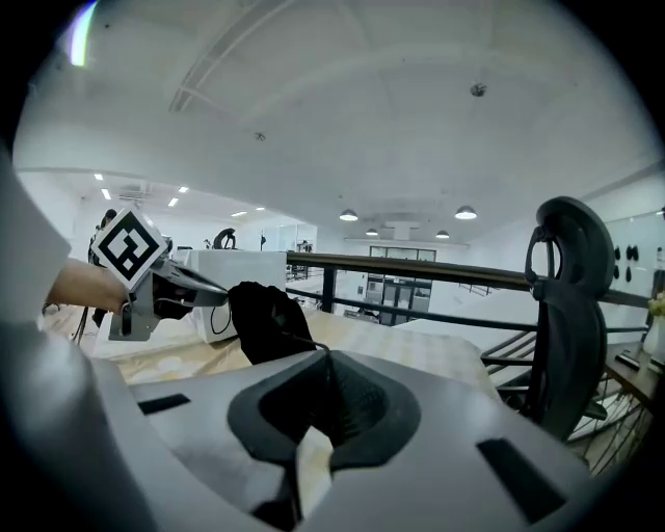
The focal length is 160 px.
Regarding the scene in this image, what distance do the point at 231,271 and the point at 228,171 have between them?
3269 mm

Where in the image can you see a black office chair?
(565, 312)

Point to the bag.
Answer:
[261,320]

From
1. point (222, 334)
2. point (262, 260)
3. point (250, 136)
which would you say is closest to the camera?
point (222, 334)

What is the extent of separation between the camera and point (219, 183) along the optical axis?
96.59 inches

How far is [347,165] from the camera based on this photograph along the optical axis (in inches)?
129.72

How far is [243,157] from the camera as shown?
2.381 meters

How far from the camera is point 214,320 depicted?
34.2cm

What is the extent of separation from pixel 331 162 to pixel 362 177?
0.899 meters

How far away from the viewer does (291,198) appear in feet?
13.030

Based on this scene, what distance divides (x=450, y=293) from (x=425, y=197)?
4057 millimetres

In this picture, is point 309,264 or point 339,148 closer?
point 309,264

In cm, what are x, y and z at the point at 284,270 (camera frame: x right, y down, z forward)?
(-17.0, -0.5, 55.0)

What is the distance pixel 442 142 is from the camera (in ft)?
6.831

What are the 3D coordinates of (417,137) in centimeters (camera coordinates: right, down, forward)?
(157.0, -247.7, 216.5)

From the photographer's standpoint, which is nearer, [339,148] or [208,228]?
[339,148]

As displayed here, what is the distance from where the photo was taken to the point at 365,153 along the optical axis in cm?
284.2

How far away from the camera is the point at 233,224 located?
20.418 feet

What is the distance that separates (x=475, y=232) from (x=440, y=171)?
346.3cm
